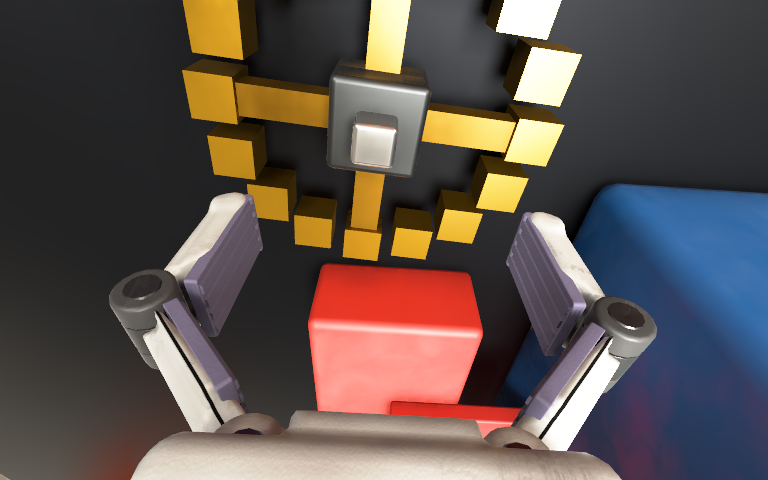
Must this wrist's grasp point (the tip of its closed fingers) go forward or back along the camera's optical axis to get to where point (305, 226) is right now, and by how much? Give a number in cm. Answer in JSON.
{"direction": "forward", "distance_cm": 13.7}

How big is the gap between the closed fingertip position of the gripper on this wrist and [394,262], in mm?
223

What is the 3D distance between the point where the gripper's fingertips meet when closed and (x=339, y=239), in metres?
0.210

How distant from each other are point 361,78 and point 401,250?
0.135 m

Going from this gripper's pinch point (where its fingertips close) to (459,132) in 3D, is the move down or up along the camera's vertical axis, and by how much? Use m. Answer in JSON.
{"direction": "up", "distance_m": 0.064}

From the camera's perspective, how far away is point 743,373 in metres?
0.169

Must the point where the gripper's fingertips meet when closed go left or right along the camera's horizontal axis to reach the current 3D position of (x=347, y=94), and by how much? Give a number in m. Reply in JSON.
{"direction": "left", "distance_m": 0.021}

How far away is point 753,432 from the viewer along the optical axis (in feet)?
0.532

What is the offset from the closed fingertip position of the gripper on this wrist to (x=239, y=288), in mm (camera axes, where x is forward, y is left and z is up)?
(-16, 50, -21)

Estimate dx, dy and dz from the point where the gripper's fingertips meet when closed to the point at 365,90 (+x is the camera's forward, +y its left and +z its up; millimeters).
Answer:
(58, 11, 76)

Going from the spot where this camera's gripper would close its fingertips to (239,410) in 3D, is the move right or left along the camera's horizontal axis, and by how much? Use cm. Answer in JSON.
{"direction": "left", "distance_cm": 3.2}

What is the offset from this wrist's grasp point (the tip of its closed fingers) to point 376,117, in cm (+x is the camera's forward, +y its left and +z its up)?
(5.7, 0.5, 6.2)

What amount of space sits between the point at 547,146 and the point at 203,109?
0.215 meters

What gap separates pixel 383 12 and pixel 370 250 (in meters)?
0.161

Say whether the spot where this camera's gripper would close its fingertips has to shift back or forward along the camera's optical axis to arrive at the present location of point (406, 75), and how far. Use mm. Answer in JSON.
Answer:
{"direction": "forward", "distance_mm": 71}

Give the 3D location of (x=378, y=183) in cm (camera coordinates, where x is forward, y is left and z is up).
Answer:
(25.3, 0.4, 4.0)

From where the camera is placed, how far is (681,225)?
241 millimetres

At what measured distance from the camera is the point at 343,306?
12.27 inches

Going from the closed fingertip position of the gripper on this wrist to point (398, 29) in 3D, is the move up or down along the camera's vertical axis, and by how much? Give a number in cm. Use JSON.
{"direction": "up", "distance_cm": 10.9}

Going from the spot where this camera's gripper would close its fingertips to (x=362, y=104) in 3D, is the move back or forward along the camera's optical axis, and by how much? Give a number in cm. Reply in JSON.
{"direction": "forward", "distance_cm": 6.2}
